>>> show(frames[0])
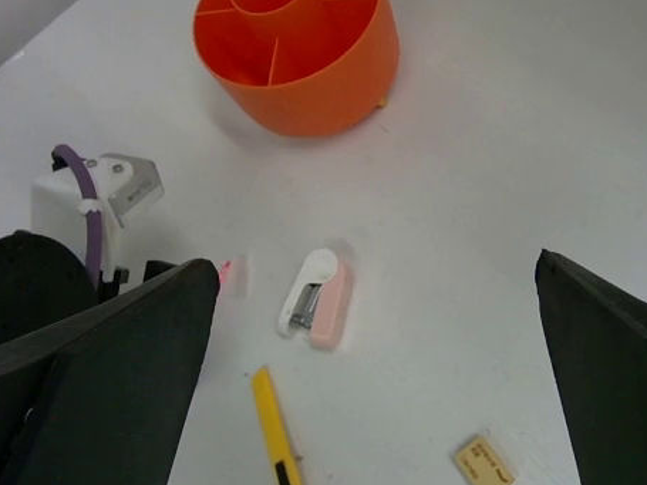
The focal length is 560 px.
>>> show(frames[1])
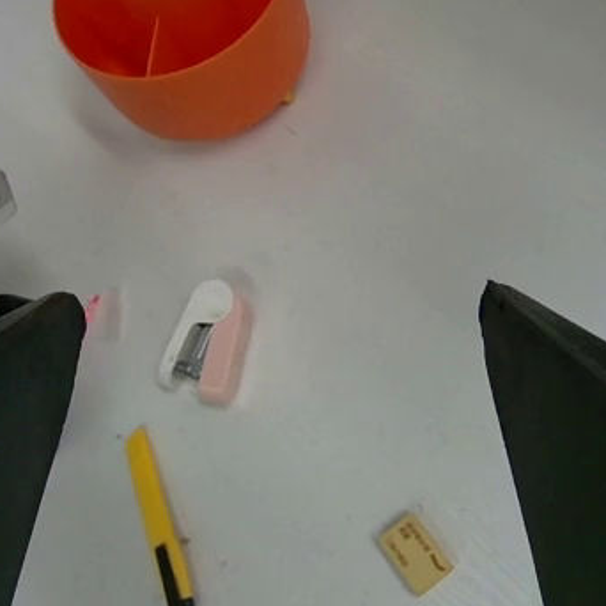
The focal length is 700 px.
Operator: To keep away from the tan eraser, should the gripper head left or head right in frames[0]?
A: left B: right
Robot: A
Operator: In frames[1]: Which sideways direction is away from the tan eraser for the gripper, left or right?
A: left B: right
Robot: A
